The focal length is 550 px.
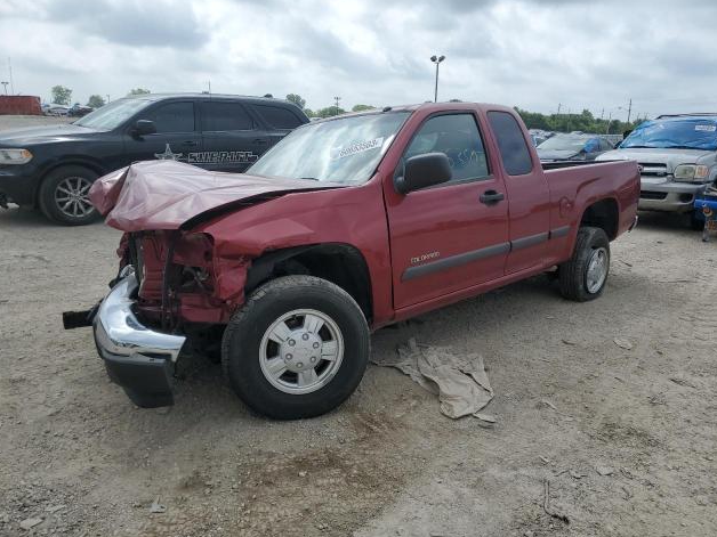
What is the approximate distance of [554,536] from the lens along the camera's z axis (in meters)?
2.21

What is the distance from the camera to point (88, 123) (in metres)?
8.31

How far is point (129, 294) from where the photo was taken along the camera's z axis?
312cm

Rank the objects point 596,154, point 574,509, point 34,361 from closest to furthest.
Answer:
point 574,509, point 34,361, point 596,154

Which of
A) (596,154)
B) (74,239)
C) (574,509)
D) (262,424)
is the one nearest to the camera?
(574,509)

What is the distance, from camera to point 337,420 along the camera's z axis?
3042mm

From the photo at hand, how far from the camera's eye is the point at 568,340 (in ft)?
13.9

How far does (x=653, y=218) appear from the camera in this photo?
10164 millimetres

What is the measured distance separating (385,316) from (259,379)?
0.93m

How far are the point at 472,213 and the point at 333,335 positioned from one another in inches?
55.4

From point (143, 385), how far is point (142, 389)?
0.03m

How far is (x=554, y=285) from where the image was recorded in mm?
5567

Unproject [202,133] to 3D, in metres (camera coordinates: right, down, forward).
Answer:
(-2.33, -2.02, 8.22)

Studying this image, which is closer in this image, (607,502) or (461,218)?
(607,502)

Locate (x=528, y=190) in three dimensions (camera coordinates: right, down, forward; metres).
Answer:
(1.31, -0.60, 4.25)

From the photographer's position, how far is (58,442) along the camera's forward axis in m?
2.81

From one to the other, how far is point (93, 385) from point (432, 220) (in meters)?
2.34

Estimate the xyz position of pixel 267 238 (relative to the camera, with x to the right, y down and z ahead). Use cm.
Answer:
(-46, -15, 279)

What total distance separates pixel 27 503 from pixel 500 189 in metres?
3.37

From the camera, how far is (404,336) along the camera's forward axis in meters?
4.22

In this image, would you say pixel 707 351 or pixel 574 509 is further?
pixel 707 351

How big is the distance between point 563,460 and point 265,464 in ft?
4.78

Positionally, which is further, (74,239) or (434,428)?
(74,239)
